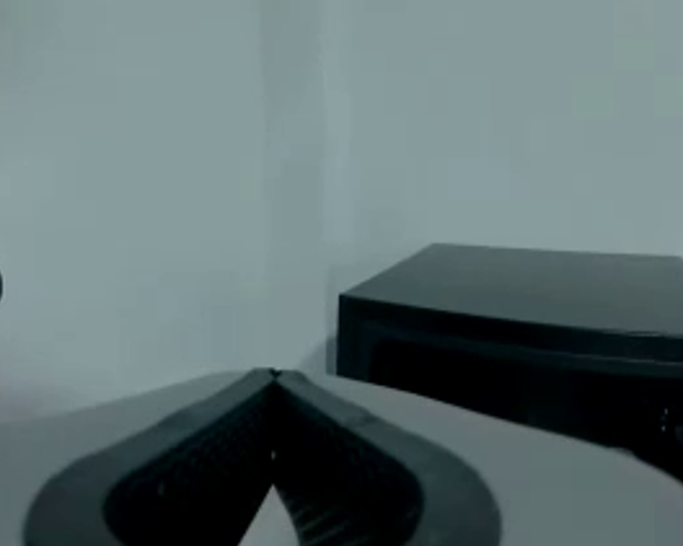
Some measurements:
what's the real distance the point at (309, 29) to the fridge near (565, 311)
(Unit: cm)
~61.6cm.

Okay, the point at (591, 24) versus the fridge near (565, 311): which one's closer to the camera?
The fridge near (565, 311).

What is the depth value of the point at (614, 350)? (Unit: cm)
~27.1cm.

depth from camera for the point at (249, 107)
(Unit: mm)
~680mm.

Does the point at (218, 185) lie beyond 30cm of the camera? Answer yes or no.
Yes.

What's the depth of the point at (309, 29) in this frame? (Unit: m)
~0.620m.

